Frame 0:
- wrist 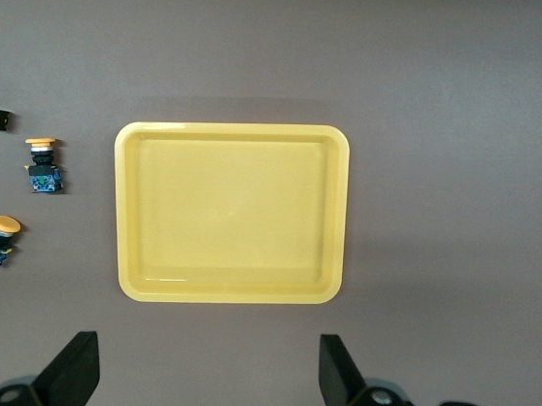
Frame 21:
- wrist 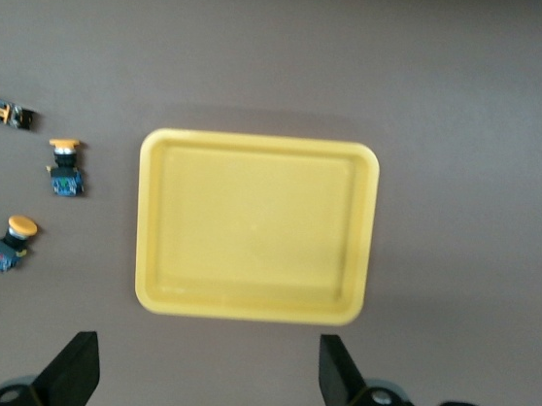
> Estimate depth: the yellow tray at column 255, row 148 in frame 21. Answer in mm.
525mm.
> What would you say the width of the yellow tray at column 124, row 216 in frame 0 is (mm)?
333mm.
